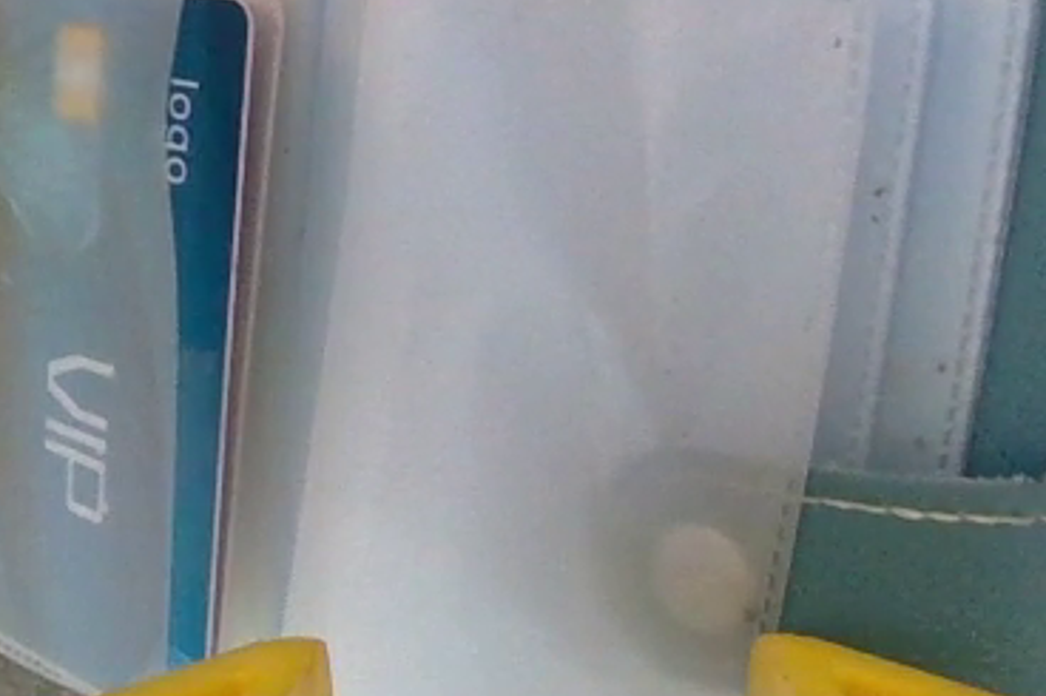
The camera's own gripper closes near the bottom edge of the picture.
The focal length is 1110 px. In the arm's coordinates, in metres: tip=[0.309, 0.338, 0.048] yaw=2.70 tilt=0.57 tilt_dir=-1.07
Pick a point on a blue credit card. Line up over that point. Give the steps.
Blue credit card: at (211, 78)
Where the gripper would land: (609, 619)
Gap right in the image ≈ -0.045 m
Gap up in the image ≈ 0.053 m
Image right, in the arm's axes = (cos(yaw), sin(yaw)) = (cos(2.70), sin(2.70)) = (-0.904, 0.427)
Image up, in the arm's axes = (-sin(yaw), cos(yaw)) = (-0.427, -0.904)
Move = gap right × image right + gap up × image up = -0.045 × (-0.904, 0.427) + 0.053 × (-0.427, -0.904) = (0.018, -0.067) m
Target = tip + move = (0.309, 0.338) + (0.018, -0.067) = (0.327, 0.271) m
Distance to move = √(0.018² + (-0.067)²) = 0.069 m
Lined up before moving (within 0.02 m)? 0.069 ≥ 0.02, so no
